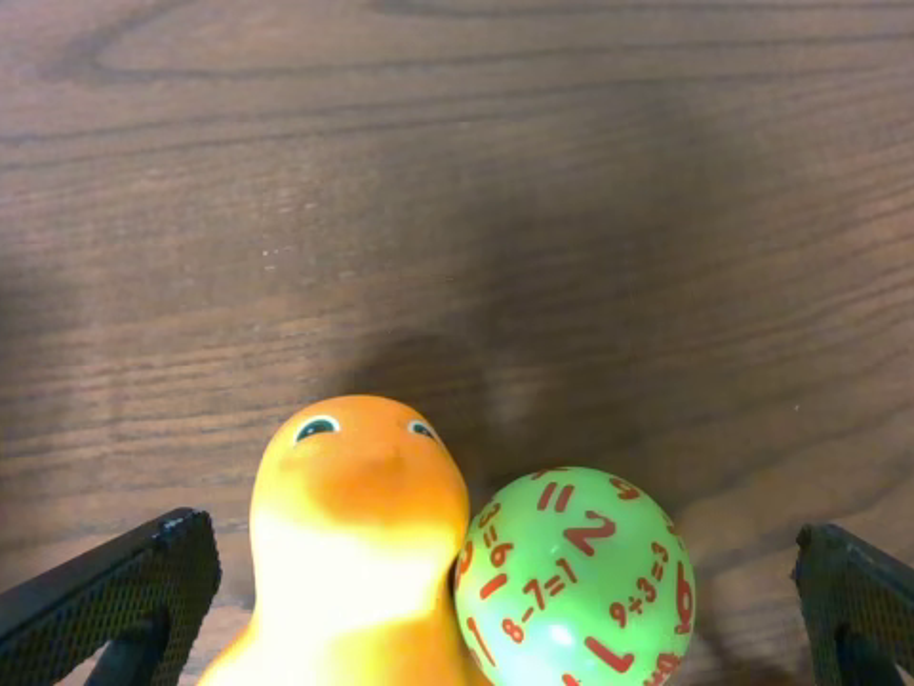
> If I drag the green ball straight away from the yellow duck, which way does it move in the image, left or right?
Right
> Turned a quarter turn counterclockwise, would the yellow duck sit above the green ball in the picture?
No
